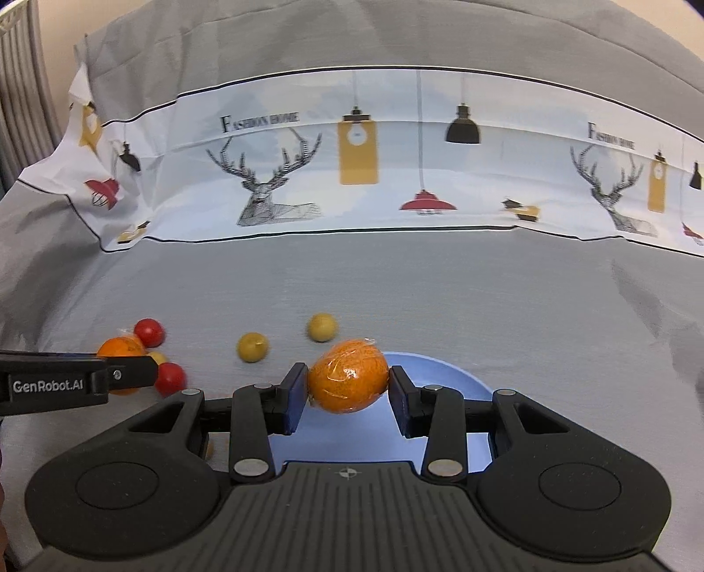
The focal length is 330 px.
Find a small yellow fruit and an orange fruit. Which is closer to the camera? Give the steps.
Small yellow fruit: at (321, 326), depth ≈ 29.7 cm
Orange fruit: at (350, 376), depth ≈ 13.3 cm
Compare the depths: 13.3 < 29.7
Closer: orange fruit
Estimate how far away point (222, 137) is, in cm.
48.1
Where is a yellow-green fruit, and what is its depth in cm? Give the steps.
Pixel: (253, 346)
Endpoints: (253, 332), (253, 362)
Size in pixels = 362 - 332 = 30 px
Real size ≈ 2.7 cm
Depth = focal length * real size / size in pixels = 330 * 2.7 / 30 = 29.7 cm
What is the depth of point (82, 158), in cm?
37.1
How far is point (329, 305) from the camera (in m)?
0.337
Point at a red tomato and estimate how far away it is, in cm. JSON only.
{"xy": [148, 328], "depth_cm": 29.2}
